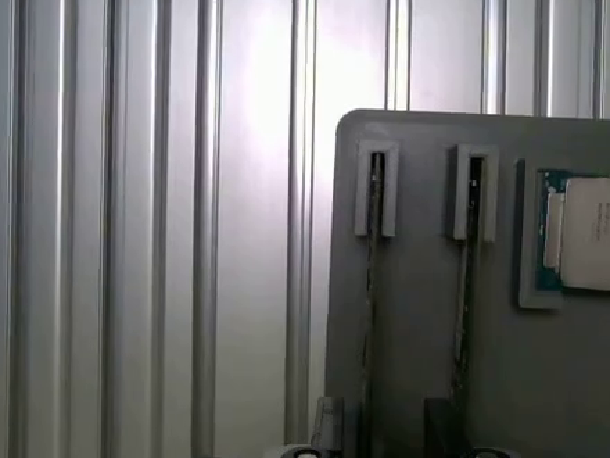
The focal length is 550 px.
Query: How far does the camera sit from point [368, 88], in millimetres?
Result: 225
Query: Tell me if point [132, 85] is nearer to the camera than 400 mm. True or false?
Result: true
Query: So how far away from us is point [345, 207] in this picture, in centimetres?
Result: 22.0
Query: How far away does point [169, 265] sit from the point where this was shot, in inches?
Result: 9.3
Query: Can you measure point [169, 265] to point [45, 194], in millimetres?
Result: 62
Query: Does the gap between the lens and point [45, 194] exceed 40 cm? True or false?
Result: false
